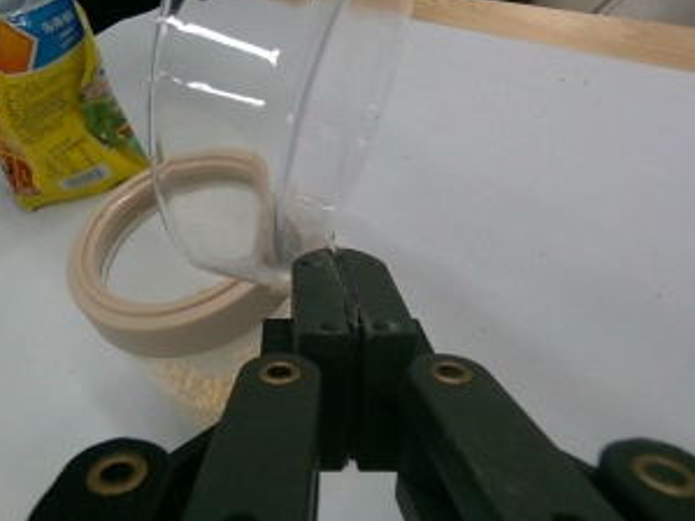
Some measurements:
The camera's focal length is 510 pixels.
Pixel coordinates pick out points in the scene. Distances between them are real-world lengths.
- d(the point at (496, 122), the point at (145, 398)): 9.8 inches
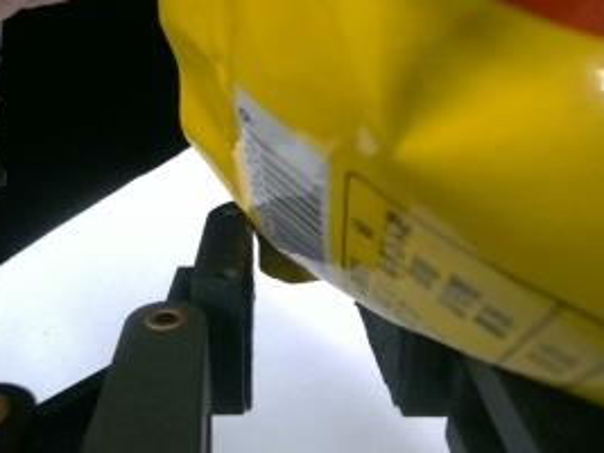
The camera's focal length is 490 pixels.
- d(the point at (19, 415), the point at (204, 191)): 12.1 inches
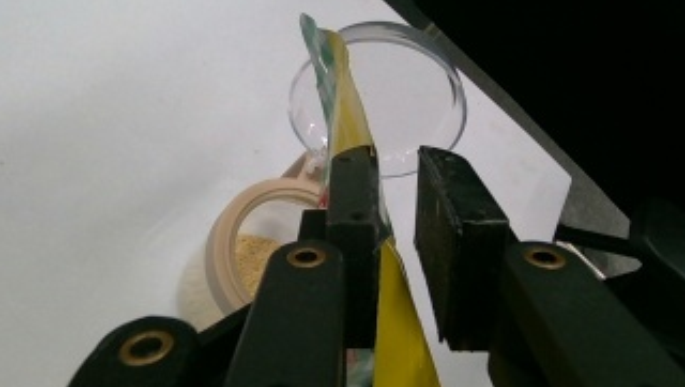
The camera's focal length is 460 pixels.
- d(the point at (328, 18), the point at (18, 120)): 10.4 inches
